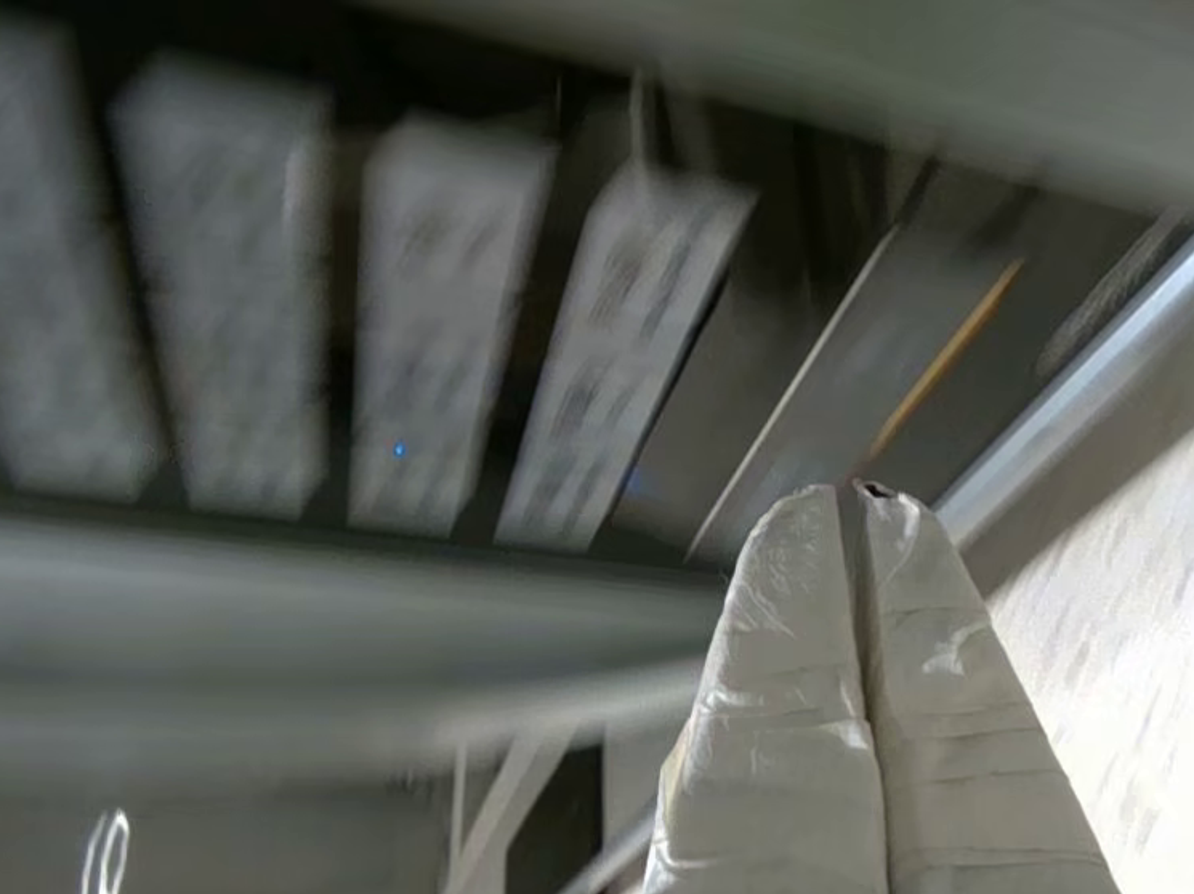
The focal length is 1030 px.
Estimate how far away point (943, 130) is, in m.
0.097
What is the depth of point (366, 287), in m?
0.109
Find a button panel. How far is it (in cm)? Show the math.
Location: (436, 321)
Endpoints: (359, 308), (508, 346)
Apparent span = √((508 − 359)² + (346 − 308)²) = 154 px
True span ≈ 1.6 cm
Distance from the camera = focal length × true span / apparent span = 1030 × 1.6 / 154 = 10.7 cm
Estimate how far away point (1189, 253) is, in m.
0.113
